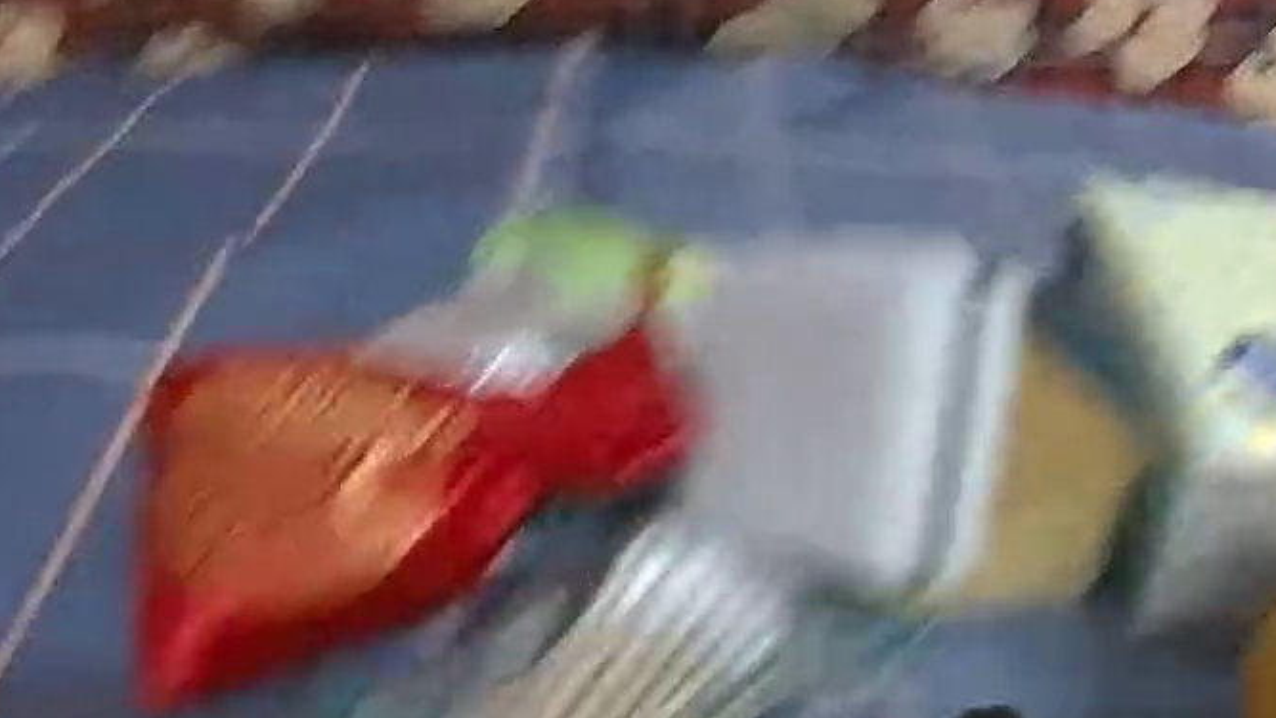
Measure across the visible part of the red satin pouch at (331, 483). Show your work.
Physical span ≈ 11.0 cm
Edges: (142, 547), (666, 372)
Span in the image = √((666 − 142)² + (547 − 372)²) = 552 px
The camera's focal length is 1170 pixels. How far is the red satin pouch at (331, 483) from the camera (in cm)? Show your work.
Distance = focal length × physical span / span in the image = 1170 × 11.0 / 552 = 23.3 cm
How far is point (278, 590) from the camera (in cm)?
21.3
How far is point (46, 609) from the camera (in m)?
0.241
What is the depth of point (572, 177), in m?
0.417
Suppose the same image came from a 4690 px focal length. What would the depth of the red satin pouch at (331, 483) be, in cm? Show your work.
Distance = focal length × physical span / span in the image = 4690 × 11.0 / 552 = 93.5 cm
